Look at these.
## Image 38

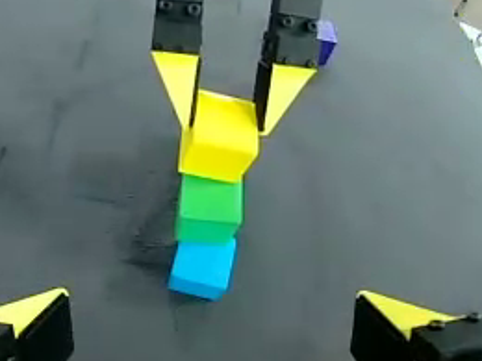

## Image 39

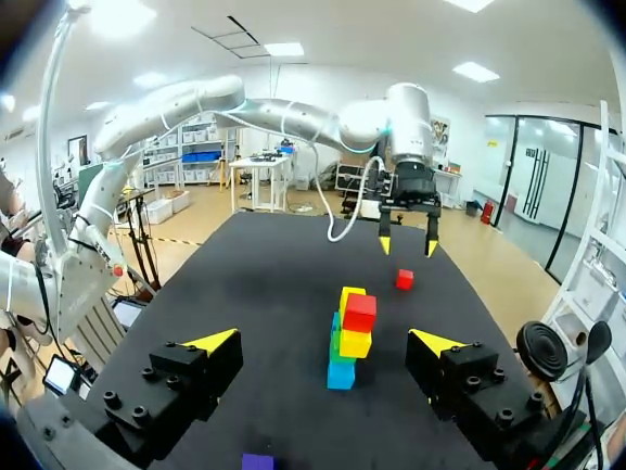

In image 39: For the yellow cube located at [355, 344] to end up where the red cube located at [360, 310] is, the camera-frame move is 0.004 meters right, 0.040 meters up and 0.004 meters back.
